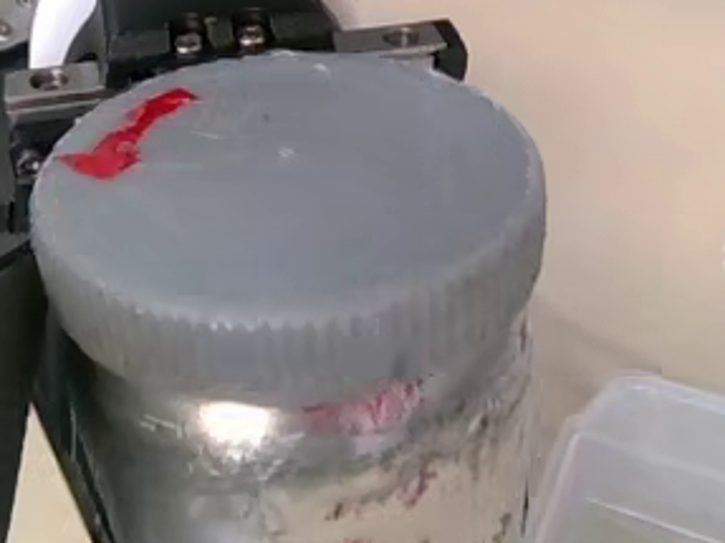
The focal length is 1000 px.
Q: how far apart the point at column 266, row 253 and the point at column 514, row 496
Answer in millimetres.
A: 39
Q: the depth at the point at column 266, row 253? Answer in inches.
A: 3.2
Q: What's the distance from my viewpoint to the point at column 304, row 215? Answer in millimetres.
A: 85
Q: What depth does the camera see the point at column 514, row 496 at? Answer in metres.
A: 0.102
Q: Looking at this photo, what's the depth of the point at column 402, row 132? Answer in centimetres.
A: 9.7
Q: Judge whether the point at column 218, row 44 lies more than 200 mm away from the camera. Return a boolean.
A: false
